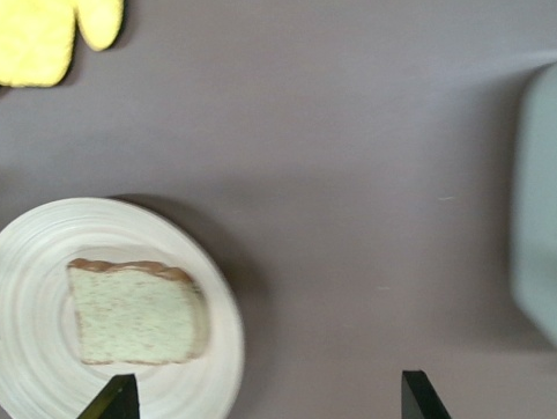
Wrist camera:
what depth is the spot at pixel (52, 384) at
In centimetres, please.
Along the camera's viewing axis, the spot at pixel (52, 384) is 51.7 centimetres out.
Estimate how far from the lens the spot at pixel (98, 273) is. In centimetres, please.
The spot at pixel (98, 273) appears at a camera distance of 46.9 centimetres.
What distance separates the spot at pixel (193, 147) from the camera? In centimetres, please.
The spot at pixel (193, 147) appears at a camera distance of 46.0 centimetres.
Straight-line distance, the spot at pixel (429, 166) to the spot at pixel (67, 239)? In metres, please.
distance from the spot at pixel (429, 166) to the spot at pixel (67, 239) is roughly 0.372 metres
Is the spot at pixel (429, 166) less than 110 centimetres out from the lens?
Yes
